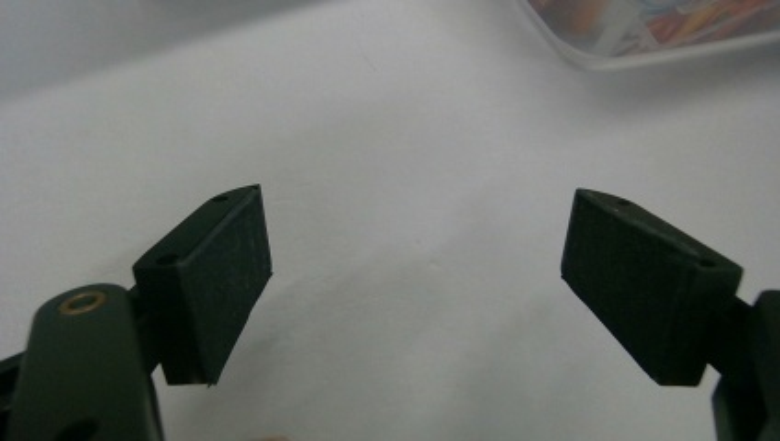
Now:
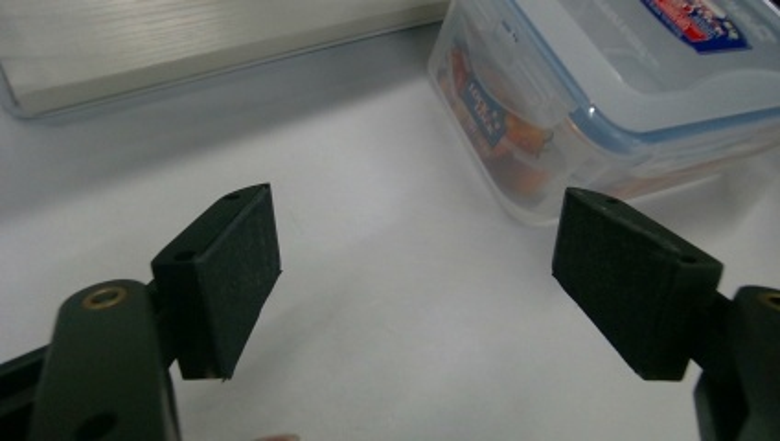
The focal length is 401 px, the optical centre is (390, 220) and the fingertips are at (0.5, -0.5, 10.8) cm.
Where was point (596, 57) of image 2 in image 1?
out of view
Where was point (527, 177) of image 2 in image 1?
[583, 9]
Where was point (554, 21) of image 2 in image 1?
out of view
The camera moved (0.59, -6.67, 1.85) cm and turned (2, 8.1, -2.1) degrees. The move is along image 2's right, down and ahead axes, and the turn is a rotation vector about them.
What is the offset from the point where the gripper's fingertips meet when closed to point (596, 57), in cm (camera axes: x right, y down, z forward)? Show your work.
Match in image 1: out of view, so can't triangulate
Depth: about 14.7 cm
Right of the camera: about 7.7 cm
Down from the camera: about -6.1 cm
Offset = (right, down, depth) - fingertips = (7.7, -6.1, 14.7) - (0.5, -0.5, 10.8) = (7.2, -5.6, 3.9) cm
Between the fingers? no
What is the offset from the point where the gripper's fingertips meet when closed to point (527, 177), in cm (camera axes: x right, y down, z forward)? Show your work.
Match in image 1: (583, 9)
Lens distortion: small
Corrected for the turn = (583, 9) rotated by (-2, -8.1, 2.1) degrees = (521, 43)
Parallax in y = 43 - 177 = -134 px
Pixels from centre = 43 - 220 = -177 px
Depth = (focal length * move down - pixels from centre * move ahead) / parallax = (401 * (-6.67) - (-177) * 1.85) / (-134) = (-2674.67 - (-327.45)) / (-134) = -2347.22 / (-134) = 17.5 cm
Right of the camera = (x - centre x) * depth / focal length = (527 - 390) * 17.5 / 401 = 6.0 cm
Down from the camera = (y - centre y) * depth / focal length = (177 - 220) * 17.5 / 401 = -1.9 cm
Offset = (right, down, depth) - fingertips = (6.0, -1.9, 17.5) - (0.5, -0.5, 10.8) = (5.5, -1.4, 6.7) cm
Between the fingers? no
